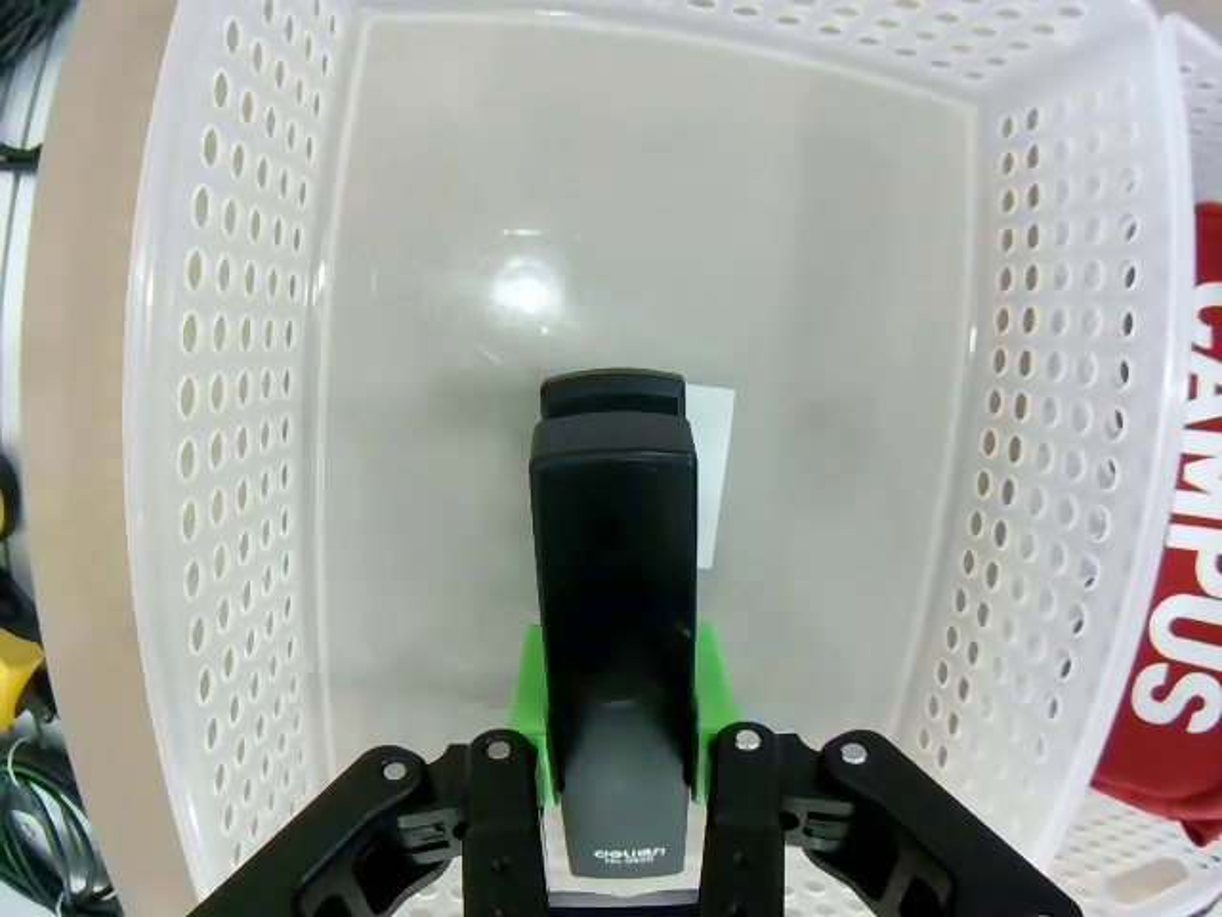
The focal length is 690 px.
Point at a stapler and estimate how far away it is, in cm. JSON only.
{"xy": [611, 554], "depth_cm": 10.7}
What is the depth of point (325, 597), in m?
0.18
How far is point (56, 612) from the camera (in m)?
0.18
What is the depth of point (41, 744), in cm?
31.1
